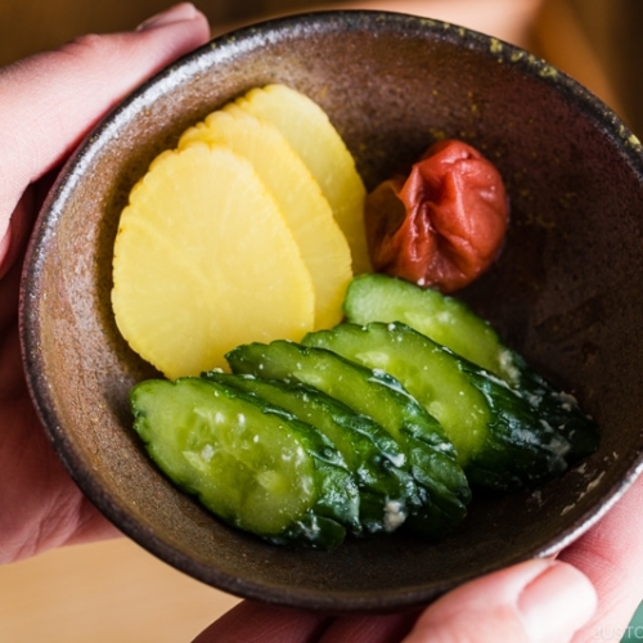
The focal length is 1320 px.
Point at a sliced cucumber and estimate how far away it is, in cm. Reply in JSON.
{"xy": [459, 404], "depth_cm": 23.5}
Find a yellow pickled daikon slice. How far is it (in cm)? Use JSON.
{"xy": [205, 262], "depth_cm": 24.5}
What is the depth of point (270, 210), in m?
0.246
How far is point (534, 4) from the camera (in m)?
0.318
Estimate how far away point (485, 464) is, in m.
0.235
